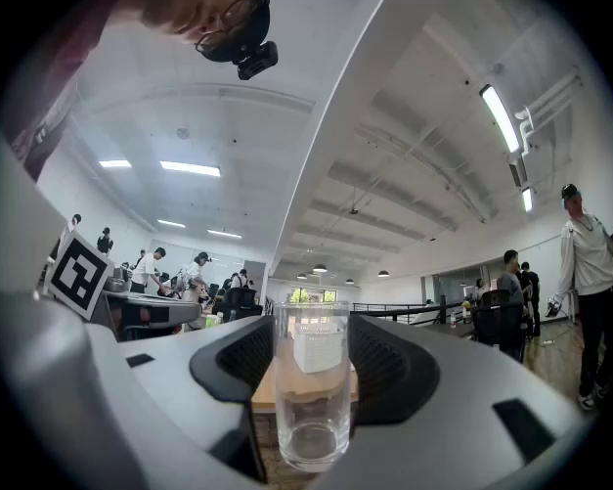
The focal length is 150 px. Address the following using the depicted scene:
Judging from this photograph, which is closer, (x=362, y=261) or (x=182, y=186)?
(x=182, y=186)

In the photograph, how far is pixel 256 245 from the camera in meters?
5.803

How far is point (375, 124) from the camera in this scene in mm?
1659

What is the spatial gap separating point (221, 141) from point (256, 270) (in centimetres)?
443.9

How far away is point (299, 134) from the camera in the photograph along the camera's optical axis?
7.231 feet

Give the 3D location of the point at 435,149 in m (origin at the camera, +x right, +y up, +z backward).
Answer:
(2.120, 1.613, -1.721)

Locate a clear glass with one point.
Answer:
(313, 388)

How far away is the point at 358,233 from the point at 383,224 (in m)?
1.068

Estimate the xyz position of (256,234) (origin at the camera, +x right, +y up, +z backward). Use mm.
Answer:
(-2036, 441, -5917)

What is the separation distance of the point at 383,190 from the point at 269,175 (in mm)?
2652

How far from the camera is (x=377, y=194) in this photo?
3.069 metres

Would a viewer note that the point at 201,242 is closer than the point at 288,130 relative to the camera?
No

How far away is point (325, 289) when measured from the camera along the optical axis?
670.1 centimetres

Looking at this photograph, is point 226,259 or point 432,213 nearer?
point 432,213

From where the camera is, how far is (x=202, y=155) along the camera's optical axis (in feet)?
8.565

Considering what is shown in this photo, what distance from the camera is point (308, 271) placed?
696.1cm

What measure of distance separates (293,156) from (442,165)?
284.6cm

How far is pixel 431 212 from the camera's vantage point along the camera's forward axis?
11.526ft
